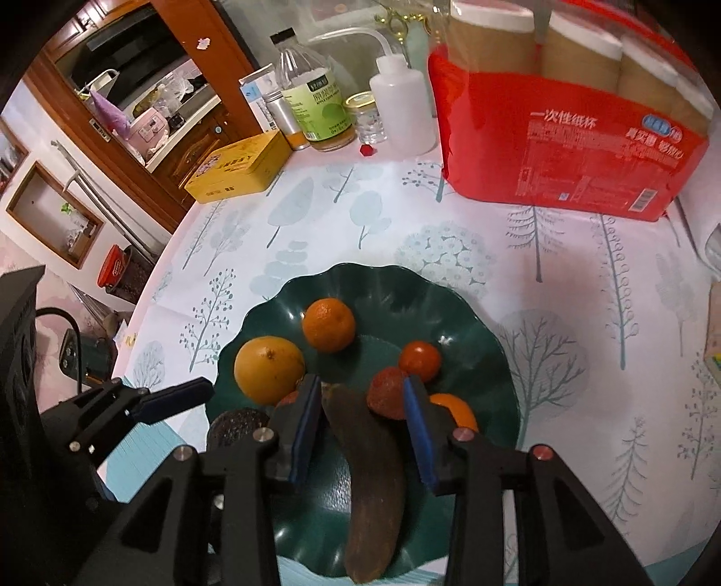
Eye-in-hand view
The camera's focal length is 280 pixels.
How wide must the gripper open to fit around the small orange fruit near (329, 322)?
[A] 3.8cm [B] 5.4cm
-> A
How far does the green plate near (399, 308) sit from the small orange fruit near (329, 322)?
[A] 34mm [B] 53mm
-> B
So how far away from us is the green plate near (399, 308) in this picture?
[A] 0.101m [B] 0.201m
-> B
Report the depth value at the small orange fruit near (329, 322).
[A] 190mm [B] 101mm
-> A
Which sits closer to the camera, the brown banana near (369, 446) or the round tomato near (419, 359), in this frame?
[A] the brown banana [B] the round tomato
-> A
